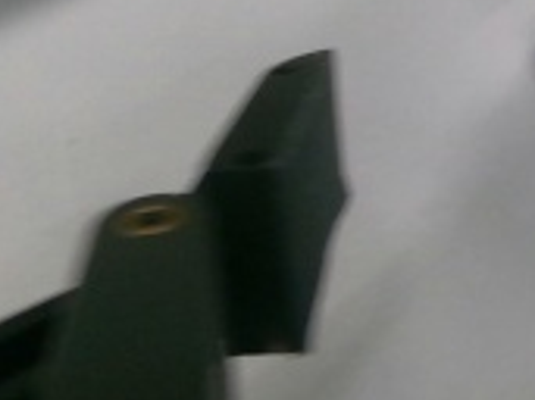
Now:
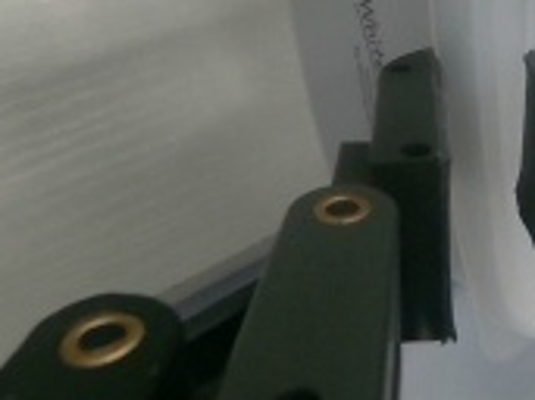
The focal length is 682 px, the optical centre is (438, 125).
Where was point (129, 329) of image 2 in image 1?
on the gripper
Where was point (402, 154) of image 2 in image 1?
on the gripper
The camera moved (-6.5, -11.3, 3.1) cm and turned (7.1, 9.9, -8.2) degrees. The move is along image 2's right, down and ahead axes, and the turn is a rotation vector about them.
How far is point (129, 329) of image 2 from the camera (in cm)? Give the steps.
Match in image 1: it moves with the camera, so can't triangulate
Estimated depth: about 6.1 cm
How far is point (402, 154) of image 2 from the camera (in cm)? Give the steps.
Match in image 1: it moves with the camera, so can't triangulate
Estimated depth: about 8.4 cm
